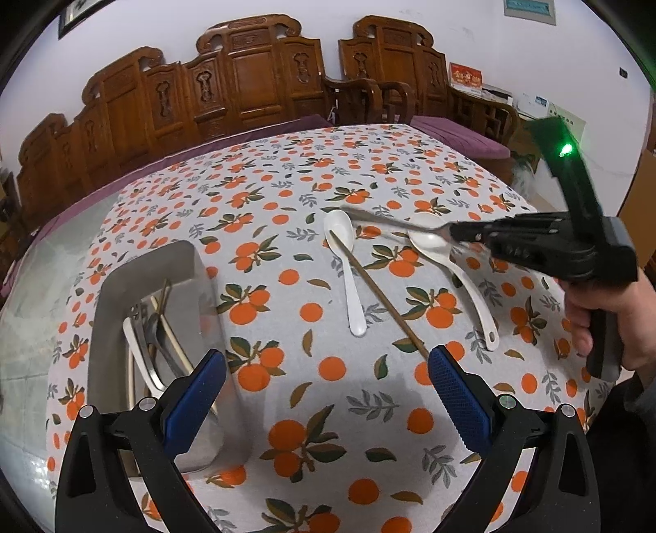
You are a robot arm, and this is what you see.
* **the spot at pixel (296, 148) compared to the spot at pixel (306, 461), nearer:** The spot at pixel (306, 461)
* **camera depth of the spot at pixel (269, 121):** 1033mm
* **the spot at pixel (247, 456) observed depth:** 139mm
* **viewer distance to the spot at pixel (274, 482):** 131mm
